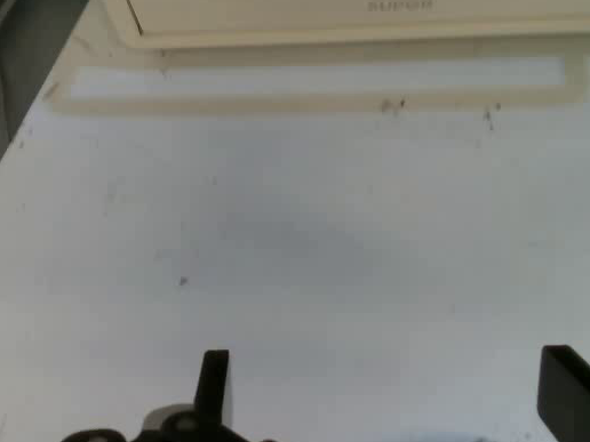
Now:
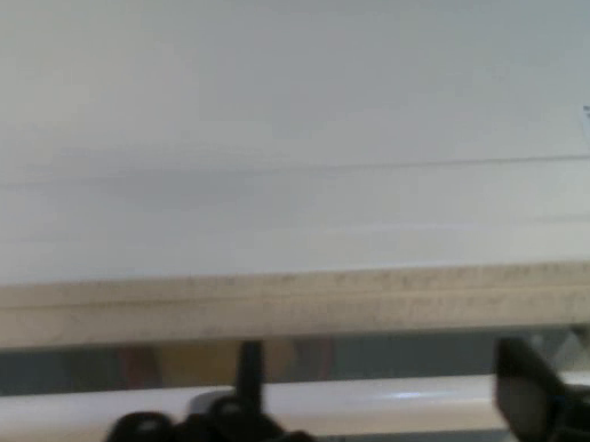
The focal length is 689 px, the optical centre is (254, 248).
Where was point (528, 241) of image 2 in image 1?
out of view
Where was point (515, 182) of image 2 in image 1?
out of view
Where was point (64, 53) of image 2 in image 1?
out of view
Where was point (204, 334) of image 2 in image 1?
out of view
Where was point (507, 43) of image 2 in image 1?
out of view
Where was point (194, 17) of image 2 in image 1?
out of view
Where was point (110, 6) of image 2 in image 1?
out of view
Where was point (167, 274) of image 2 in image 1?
out of view
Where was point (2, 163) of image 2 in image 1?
out of view
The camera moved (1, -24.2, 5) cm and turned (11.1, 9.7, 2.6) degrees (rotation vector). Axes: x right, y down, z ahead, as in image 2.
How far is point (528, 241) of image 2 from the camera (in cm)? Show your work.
Match in image 1: out of view, so can't triangulate
Estimated depth ≈ 28.5 cm
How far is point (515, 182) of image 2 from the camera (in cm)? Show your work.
Match in image 1: out of view, so can't triangulate
Estimated depth ≈ 30.3 cm
